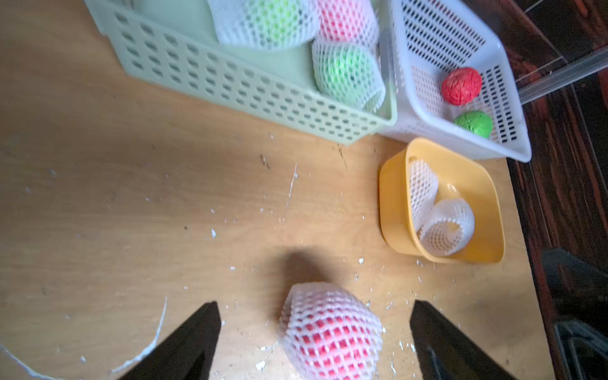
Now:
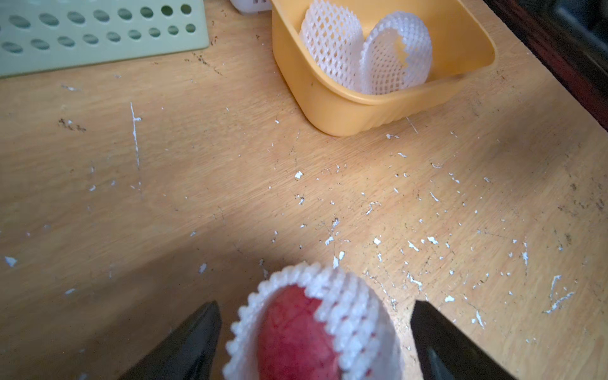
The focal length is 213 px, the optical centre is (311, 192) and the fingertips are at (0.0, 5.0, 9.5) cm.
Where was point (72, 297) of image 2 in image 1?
[232, 271]
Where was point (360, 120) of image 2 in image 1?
[411, 252]
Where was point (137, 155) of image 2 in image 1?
[288, 200]
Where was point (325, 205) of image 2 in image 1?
[367, 289]
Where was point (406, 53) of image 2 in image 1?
[456, 237]
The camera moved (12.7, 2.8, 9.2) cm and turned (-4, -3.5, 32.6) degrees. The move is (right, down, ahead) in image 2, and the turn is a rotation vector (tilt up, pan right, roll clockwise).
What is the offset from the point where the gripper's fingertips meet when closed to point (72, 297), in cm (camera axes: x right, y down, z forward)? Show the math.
Match in image 1: (232, 271)
Lens distortion: small
With the camera's turn undone = (232, 271) rotated by (4, 3.5, -32.6) degrees = (296, 279)
Parallax in x = 296 − 72 = 224 px
Pixels from centre = 296 − 311 = -15 px
Depth = (focal length × move right − pixels from centre × move ahead) ÷ parallax = (213 × 12.7 − (-15) × 9.2) ÷ 224 = (2705.1 − (-138)) ÷ 224 = 2843.1 ÷ 224 = 12.7 cm
Right of the camera ≈ -14.3 cm
Down from the camera ≈ 5.8 cm
Offset = (right, down, depth) − fingertips = (-14.3, 5.8, 12.7) − (0.0, 5.0, 9.5) = (-14.3, 0.8, 3.2) cm
Between the fingers? no
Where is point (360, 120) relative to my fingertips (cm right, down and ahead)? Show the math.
Match in image 1: (411, 252)
Lens distortion: small
With the camera's turn undone = (411, 252) rotated by (4, 3.5, -32.6) degrees = (439, 171)
Parallax in x = 439 − 360 = 79 px
Pixels from centre = 439 − 311 = 128 px
Depth = (focal length × move right − pixels from centre × move ahead) ÷ parallax = (213 × 12.7 − 128 × 9.2) ÷ 79 = (2705.1 − 1177.6) ÷ 79 = 1527.5 ÷ 79 = 19.3 cm
Right of the camera ≈ 4.5 cm
Down from the camera ≈ -6.1 cm
Offset = (right, down, depth) − fingertips = (4.5, -6.1, 19.3) − (0.0, 5.0, 9.5) = (4.5, -11.1, 9.8) cm
Between the fingers? no
